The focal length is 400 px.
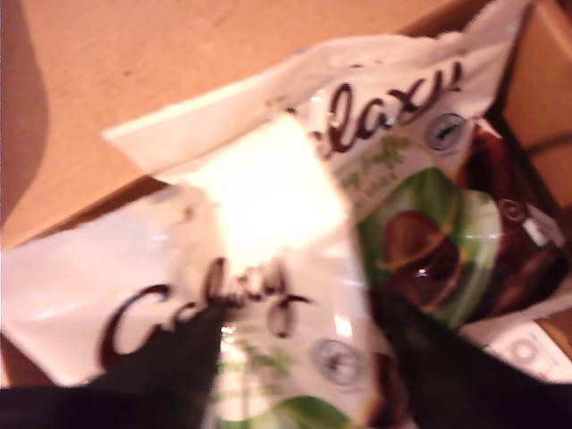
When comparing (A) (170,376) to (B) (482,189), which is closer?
(A) (170,376)

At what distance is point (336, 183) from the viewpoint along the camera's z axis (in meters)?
0.129

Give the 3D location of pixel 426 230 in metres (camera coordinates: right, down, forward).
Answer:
(0.045, 0.004, 0.136)

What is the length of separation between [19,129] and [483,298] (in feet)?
0.545

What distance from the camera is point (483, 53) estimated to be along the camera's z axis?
0.116 meters

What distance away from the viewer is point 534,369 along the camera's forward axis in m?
0.148

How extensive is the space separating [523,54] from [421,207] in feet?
0.176

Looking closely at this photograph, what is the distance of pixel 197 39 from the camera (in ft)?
0.423

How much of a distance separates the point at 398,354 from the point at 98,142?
114 mm

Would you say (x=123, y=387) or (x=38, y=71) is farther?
(x=38, y=71)

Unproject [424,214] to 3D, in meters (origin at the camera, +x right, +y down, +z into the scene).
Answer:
(0.045, -0.002, 0.136)

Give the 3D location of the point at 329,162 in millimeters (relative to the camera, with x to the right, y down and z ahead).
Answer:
(12, -18, 125)

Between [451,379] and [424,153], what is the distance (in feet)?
0.248

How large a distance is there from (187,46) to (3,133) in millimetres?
72

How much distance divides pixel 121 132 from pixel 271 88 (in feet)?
0.146

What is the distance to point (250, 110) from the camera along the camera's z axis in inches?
4.56

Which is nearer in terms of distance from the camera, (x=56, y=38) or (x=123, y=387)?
(x=123, y=387)

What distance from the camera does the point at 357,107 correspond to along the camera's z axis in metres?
0.121

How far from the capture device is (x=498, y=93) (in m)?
0.139

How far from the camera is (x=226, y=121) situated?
11.6 cm

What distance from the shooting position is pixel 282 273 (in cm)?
10.7
